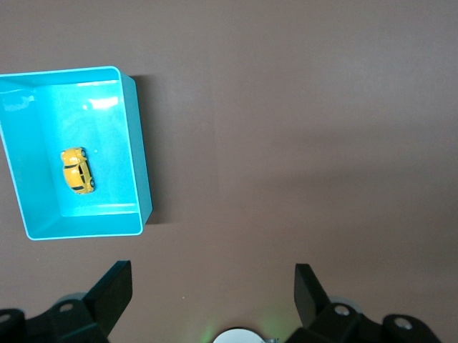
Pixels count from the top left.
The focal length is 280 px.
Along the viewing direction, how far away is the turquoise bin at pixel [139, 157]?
57.4 centimetres
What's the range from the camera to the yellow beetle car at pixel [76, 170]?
59.7 centimetres
